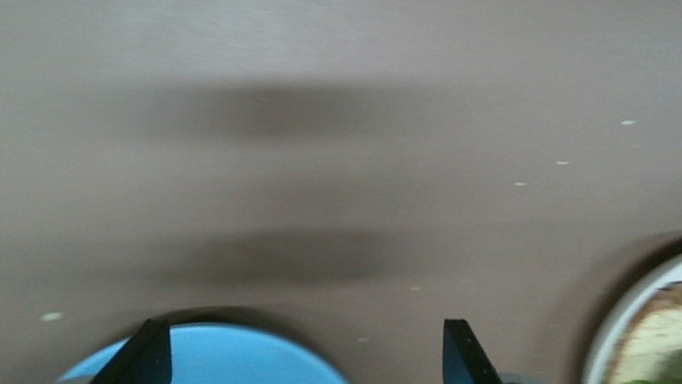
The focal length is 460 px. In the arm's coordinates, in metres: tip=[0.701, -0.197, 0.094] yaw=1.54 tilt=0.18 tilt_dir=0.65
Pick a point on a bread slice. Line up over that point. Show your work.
Bread slice: at (665, 348)
Where the gripper would land: (299, 221)
Error right in the picture ~ 0.227 m
Error up in the picture ~ -0.091 m
Picture right, in the arm's axes = (cos(yaw), sin(yaw)) = (cos(1.54), sin(1.54)) = (0.031, 1.000)
Picture up, in the arm's axes = (-sin(yaw), cos(yaw)) = (-1.000, 0.031)
Move = error right * picture right + error up * picture up = 0.227 * (0.031, 1.000) + (-0.091) * (-1.000, 0.031) = (0.098, 0.224) m
Target = tip + move = (0.701, -0.197) + (0.098, 0.224) = (0.799, 0.027) m
Distance to move = sqrt(0.098**2 + 0.224**2) = 0.244 m
Already lined up (within 0.02 m)? 0.244 >= 0.02, so no
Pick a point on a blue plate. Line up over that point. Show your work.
Blue plate: at (242, 381)
Where the gripper would land: (299, 221)
Error right in the picture ~ -0.037 m
Error up in the picture ~ -0.094 m
Picture right, in the arm's axes = (cos(yaw), sin(yaw)) = (cos(1.54), sin(1.54)) = (0.031, 1.000)
Picture up, in the arm's axes = (-sin(yaw), cos(yaw)) = (-1.000, 0.031)
Move = error right * picture right + error up * picture up = -0.037 * (0.031, 1.000) + (-0.094) * (-1.000, 0.031) = (0.093, -0.040) m
Target = tip + move = (0.701, -0.197) + (0.093, -0.040) = (0.794, -0.237) m
Distance to move = sqrt(0.093**2 + (-0.040)**2) = 0.101 m
Already lined up (within 0.02 m)? 0.101 >= 0.02, so no
